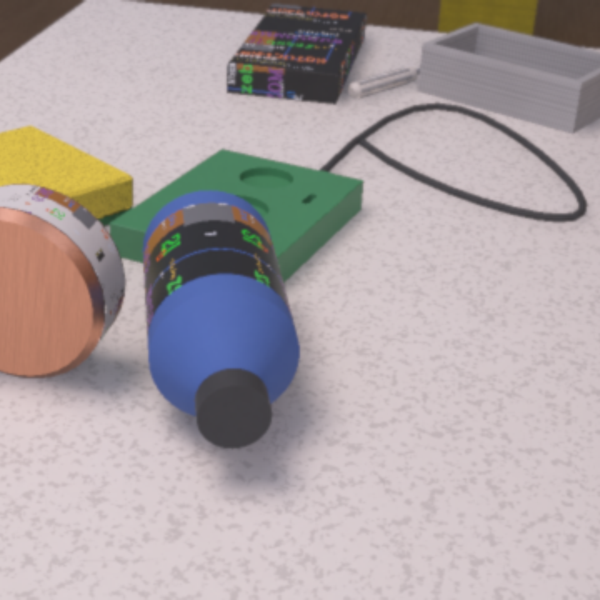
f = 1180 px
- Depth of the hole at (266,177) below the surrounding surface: 0.5 cm
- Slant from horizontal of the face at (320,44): 0°
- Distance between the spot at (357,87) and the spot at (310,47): 6.6 cm
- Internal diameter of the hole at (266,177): 3.3 cm
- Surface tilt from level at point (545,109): 90°
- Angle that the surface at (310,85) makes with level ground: 90°
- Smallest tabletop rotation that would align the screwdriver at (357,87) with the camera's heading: 42°
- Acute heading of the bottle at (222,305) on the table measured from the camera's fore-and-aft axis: 10°
